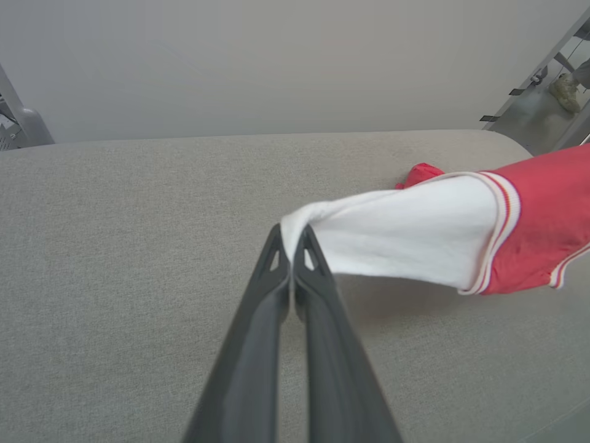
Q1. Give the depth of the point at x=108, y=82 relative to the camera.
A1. 561mm.

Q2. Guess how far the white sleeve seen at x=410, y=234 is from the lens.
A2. 140mm.

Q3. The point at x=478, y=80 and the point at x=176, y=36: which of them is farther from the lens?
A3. The point at x=478, y=80.

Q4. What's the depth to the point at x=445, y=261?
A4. 154mm.

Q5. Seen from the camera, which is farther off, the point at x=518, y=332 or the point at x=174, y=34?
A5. The point at x=174, y=34.

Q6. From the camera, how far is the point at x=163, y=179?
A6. 400mm.

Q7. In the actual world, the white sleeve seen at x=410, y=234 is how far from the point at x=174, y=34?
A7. 574mm.

